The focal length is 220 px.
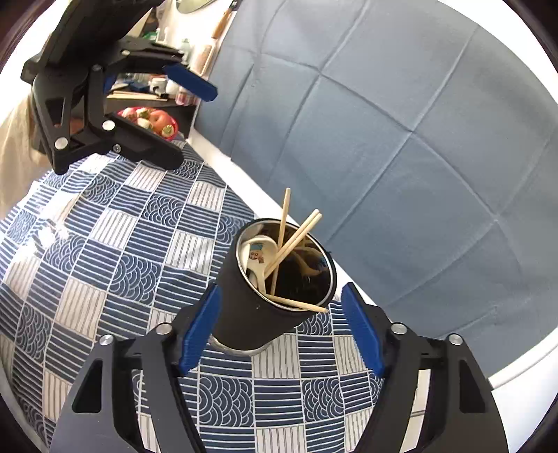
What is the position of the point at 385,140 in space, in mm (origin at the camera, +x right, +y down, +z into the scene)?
(181, -154, 308)

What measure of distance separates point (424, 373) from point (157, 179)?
0.784 m

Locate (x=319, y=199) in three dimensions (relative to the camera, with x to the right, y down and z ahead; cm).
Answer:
(8.5, -6.6, 43.1)

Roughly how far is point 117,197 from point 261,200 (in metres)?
0.323

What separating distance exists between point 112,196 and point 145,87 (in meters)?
0.535

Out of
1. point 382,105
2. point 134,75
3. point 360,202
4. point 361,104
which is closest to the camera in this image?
point 382,105

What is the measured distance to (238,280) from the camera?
0.167 metres

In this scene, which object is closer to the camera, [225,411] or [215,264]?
[225,411]

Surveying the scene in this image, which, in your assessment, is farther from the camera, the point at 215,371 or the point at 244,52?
the point at 244,52

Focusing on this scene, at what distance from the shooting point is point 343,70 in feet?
0.981

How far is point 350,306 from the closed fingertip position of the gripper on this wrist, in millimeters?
45

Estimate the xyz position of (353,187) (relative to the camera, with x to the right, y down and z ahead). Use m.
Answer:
(0.140, -0.083, 0.375)

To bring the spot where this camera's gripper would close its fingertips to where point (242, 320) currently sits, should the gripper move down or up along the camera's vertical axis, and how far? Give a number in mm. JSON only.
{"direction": "down", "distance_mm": 46}

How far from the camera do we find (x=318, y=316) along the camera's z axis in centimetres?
35.5

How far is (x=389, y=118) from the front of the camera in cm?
28.8

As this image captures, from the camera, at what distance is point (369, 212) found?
37.0 cm

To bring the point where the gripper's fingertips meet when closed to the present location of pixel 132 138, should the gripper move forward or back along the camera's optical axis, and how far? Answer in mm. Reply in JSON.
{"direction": "back", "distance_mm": 42}

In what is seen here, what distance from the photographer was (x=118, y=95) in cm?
46.0

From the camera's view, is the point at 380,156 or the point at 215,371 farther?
the point at 380,156

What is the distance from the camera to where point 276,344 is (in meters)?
0.291

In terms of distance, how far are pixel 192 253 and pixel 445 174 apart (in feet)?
1.432

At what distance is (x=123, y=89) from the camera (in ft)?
1.661

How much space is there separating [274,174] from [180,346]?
1.491ft

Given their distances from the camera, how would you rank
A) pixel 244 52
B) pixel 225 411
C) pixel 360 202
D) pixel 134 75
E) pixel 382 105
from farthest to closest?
pixel 134 75 → pixel 244 52 → pixel 360 202 → pixel 382 105 → pixel 225 411

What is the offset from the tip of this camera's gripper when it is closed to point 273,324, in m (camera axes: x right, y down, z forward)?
(-0.005, 0.047, 0.050)

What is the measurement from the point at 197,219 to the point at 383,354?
1.250 feet

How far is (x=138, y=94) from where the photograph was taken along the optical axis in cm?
50.4
